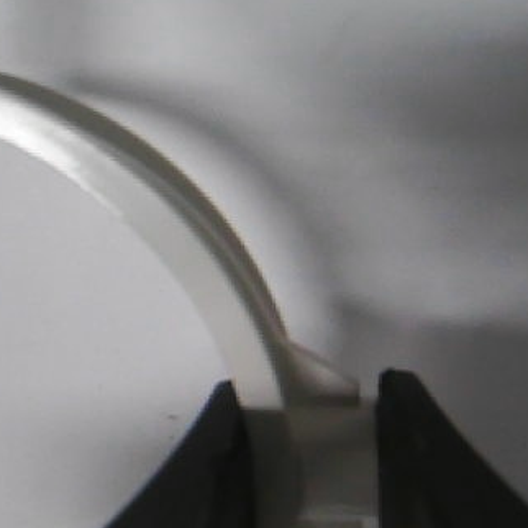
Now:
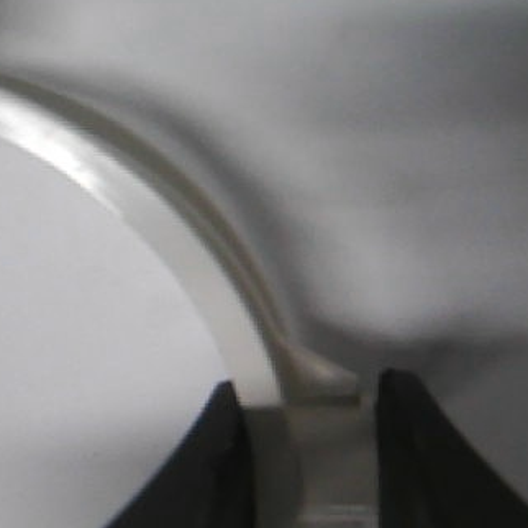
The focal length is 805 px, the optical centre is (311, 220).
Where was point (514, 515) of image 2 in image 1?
on the gripper
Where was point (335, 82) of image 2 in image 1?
[328, 78]
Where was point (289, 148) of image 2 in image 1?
[285, 133]
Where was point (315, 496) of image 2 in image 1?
moved
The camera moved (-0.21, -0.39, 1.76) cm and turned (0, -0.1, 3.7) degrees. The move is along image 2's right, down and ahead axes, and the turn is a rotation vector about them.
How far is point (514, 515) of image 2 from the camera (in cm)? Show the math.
Same point in image 1: it moves with the camera, so can't triangulate
Estimated depth ≈ 7.8 cm
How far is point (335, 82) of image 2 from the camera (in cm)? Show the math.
Same point in image 1: (328, 78)
Lens distortion: small
Without the rotation = (328, 78) rotated by (0, 0.1, -3.7) degrees = (320, 77)
Parallax in x = 320 − 335 = -15 px
Pixels from centre = 320 − 311 = 9 px
Depth = (focal length × move right − pixels from centre × move ahead) ÷ parallax = (805 × (-0.21) − 9 × 1.76) ÷ (-15) = (-169.05 − 15.84) ÷ (-15) = -184.89 ÷ (-15) = 12.3 cm
